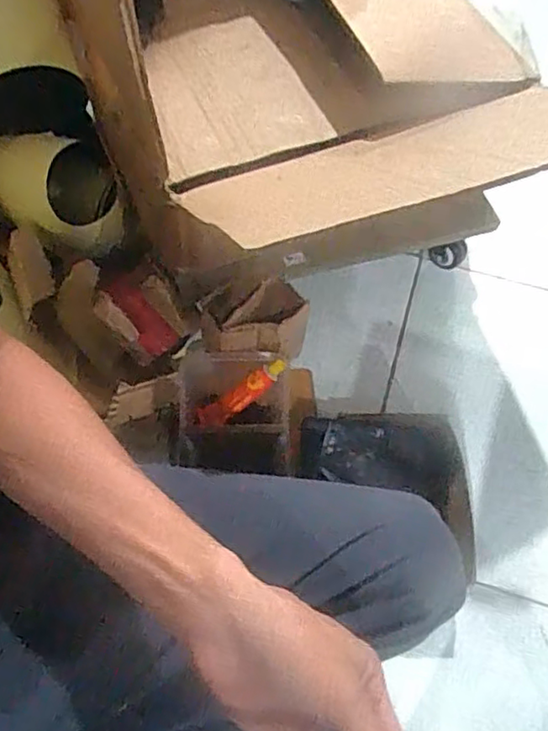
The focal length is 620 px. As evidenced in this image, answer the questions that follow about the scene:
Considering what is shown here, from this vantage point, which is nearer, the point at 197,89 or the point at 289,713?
the point at 289,713

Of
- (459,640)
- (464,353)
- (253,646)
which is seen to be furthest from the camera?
(464,353)

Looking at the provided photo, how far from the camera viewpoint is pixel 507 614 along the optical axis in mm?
645

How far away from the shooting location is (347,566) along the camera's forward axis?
423 mm

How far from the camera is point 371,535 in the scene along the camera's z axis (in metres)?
0.433

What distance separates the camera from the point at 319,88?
723 mm

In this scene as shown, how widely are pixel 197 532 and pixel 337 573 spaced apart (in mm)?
127

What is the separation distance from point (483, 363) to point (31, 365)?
0.564m

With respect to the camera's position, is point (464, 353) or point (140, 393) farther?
point (464, 353)

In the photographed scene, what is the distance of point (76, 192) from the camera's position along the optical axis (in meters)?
0.665

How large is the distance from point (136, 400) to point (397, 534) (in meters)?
0.317

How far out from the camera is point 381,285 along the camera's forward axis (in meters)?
0.821

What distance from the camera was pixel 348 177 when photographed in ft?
1.888

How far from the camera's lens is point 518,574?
0.664 m

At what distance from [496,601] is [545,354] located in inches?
11.99

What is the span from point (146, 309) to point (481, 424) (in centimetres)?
41.3

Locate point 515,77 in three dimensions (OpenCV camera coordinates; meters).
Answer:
(0.253, -0.302, 0.689)

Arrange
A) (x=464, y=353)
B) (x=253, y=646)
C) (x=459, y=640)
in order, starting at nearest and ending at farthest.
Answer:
(x=253, y=646) → (x=459, y=640) → (x=464, y=353)

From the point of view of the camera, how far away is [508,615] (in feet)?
2.115

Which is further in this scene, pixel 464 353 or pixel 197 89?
pixel 464 353

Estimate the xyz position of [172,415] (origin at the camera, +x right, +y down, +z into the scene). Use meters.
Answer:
(-0.108, 0.053, 0.654)

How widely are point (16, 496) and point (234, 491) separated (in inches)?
6.27

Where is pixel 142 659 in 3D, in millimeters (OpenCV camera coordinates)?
(-90, 201, 413)
